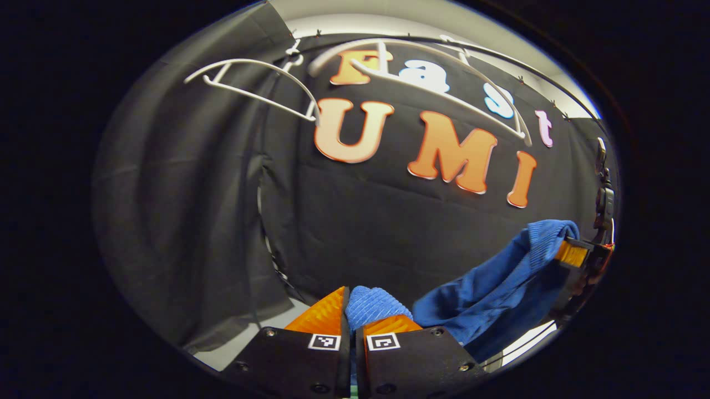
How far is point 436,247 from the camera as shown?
0.677 meters

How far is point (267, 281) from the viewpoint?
34.94 inches

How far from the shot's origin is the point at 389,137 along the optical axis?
632mm

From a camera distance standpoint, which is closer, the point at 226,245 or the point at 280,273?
the point at 226,245

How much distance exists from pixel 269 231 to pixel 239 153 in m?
0.489

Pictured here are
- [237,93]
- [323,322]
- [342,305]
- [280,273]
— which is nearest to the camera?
[323,322]

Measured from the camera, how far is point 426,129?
0.587 metres

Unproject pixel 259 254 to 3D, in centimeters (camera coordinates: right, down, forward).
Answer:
(-52.9, 33.7, 84.7)

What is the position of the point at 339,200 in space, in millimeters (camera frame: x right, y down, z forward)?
(-60, -3, 736)

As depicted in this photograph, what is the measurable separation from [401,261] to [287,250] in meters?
0.607

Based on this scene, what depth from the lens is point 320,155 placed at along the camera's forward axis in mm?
719

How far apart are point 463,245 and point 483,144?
0.496 meters

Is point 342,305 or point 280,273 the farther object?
point 280,273

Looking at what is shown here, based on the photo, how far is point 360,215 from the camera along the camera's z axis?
0.727 m

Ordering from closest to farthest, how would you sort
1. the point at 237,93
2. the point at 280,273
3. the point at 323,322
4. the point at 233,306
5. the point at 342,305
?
the point at 323,322 → the point at 342,305 → the point at 237,93 → the point at 233,306 → the point at 280,273

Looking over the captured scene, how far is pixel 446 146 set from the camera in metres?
0.578

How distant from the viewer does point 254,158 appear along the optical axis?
733 mm

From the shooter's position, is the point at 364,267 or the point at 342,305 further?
the point at 364,267

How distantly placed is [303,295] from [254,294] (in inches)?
12.22

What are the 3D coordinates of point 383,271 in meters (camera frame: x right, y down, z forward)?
(0.138, 0.374, 0.761)

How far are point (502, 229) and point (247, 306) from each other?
1.421 meters

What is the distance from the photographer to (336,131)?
2.214ft

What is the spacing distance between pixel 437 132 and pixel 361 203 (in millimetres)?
448
